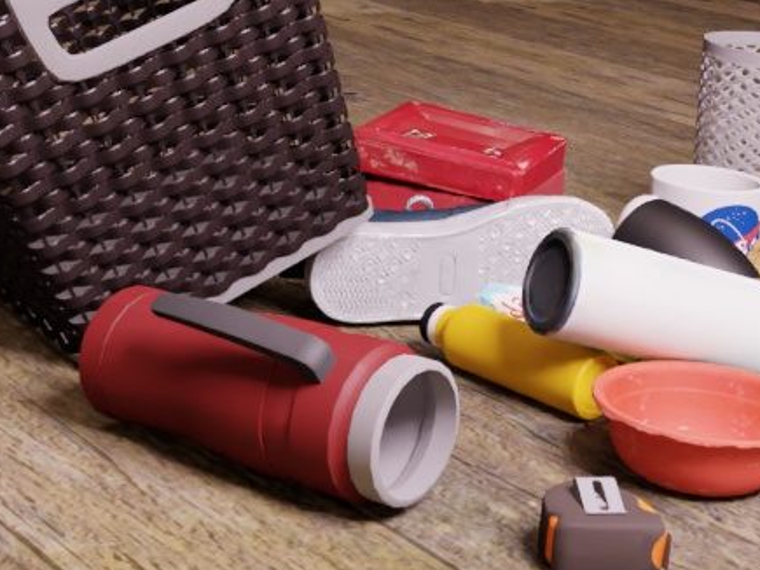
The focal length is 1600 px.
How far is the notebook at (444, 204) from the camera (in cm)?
144.3
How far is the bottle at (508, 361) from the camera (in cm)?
101.0
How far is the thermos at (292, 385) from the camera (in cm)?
84.1
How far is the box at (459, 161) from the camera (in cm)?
134.2
